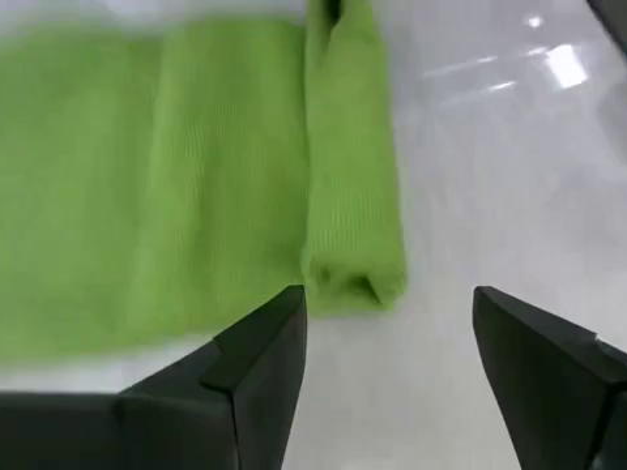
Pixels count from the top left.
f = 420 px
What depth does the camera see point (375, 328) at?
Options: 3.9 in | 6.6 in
6.6 in
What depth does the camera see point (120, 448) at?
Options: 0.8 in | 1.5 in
1.5 in
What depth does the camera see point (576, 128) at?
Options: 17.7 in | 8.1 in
8.1 in
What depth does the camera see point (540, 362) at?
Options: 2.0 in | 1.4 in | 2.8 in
2.8 in
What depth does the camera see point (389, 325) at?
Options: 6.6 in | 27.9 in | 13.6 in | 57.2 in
6.6 in
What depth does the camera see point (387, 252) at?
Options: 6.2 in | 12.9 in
6.2 in
